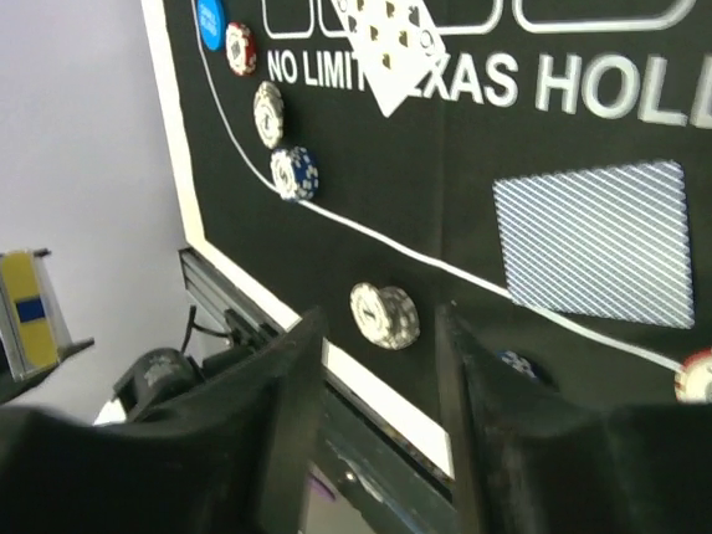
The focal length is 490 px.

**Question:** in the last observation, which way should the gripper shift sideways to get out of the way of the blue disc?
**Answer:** right

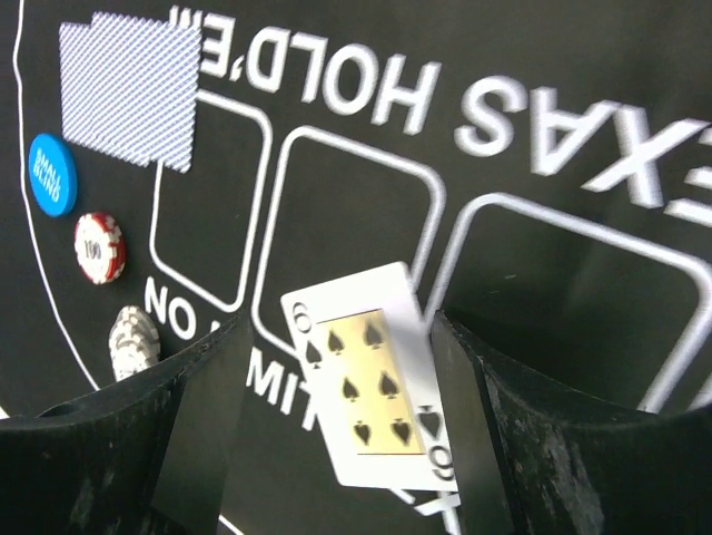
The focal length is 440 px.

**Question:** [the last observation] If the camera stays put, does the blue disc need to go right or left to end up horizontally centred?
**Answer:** right

